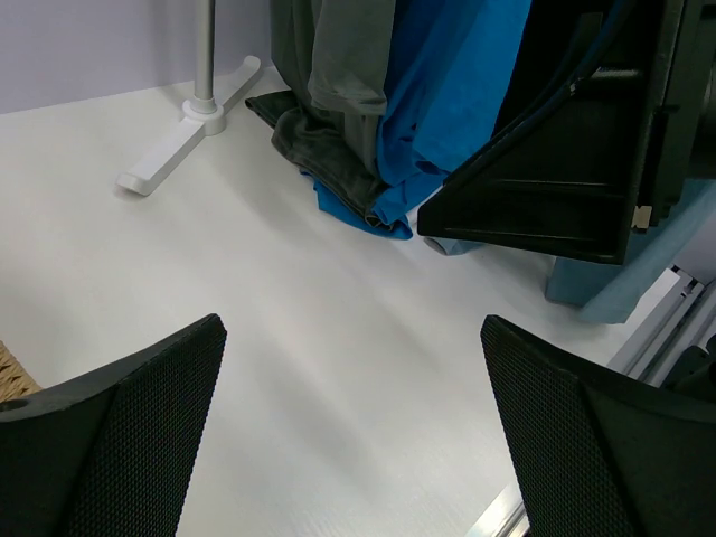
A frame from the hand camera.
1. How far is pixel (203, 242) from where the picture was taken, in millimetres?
I'd say 479 mm.
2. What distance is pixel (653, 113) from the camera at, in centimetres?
Roughly 13.9 cm.
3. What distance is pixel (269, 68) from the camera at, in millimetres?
Estimated at 760 mm.
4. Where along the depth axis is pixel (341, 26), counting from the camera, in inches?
Roughly 12.9 in from the viewpoint.
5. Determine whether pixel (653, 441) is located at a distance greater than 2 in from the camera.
yes
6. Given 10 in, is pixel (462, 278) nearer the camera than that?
no
